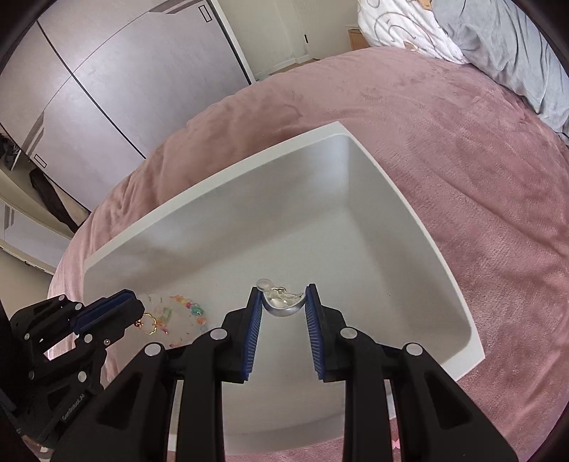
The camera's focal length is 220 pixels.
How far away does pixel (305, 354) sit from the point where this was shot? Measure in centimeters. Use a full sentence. From where the picture was taken, pixel (305, 354) is about 17.5 cm away.
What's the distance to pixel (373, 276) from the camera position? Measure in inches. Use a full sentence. The depth of pixel (373, 276) is 7.5 in.
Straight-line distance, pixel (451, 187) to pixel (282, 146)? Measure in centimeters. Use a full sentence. Going straight from pixel (451, 187) to pixel (282, 146) covers 21.3 cm.
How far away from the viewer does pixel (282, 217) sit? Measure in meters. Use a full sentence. Seen from the camera, pixel (282, 217) lies at a depth of 0.205 m.
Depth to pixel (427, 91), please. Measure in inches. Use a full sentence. From the viewpoint of this photo, pixel (427, 91) is 11.2 in away.
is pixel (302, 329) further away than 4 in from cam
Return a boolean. true
